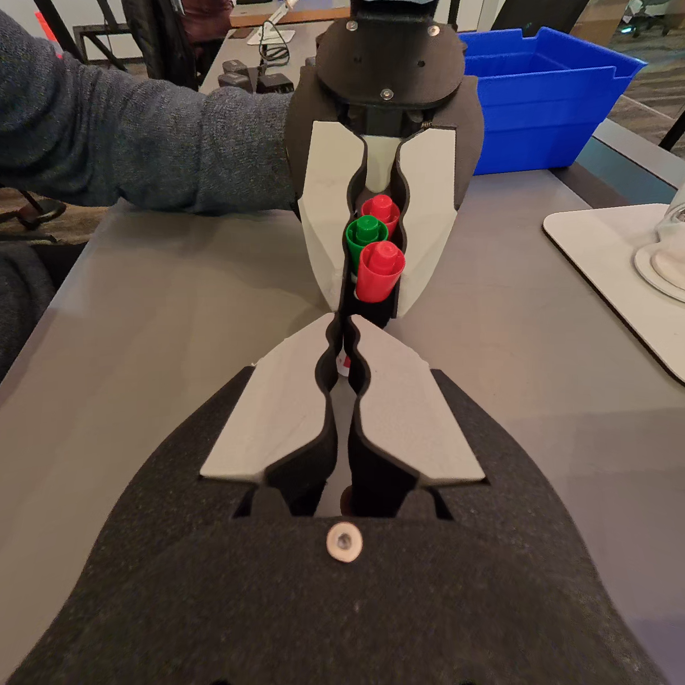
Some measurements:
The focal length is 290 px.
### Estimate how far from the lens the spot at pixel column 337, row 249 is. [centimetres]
Approx. 12.9 cm.

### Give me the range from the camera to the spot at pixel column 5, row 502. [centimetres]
Approx. 17.4 cm.

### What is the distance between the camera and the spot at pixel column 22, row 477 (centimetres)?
Approx. 18.2 cm.

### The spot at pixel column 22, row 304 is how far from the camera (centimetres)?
Approx. 26.8 cm.

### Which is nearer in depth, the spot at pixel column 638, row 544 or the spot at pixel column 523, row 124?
The spot at pixel column 638, row 544.

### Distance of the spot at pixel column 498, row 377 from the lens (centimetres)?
Approx. 21.2 cm.

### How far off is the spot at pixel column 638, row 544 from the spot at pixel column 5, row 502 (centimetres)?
Approx. 35.9 cm.

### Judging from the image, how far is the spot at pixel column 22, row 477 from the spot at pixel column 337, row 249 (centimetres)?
Approx. 24.1 cm.

